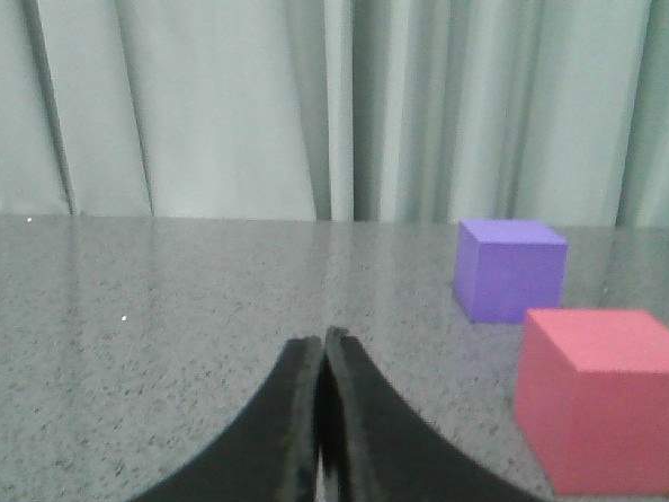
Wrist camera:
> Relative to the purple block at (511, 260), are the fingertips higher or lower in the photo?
lower
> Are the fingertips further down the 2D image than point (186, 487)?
no
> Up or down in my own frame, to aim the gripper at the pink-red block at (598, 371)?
down
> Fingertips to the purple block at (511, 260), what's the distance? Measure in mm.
301 millimeters
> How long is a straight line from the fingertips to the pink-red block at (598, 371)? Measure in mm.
157 millimeters
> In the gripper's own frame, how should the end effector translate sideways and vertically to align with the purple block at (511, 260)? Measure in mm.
136 millimeters right, 71 millimeters down
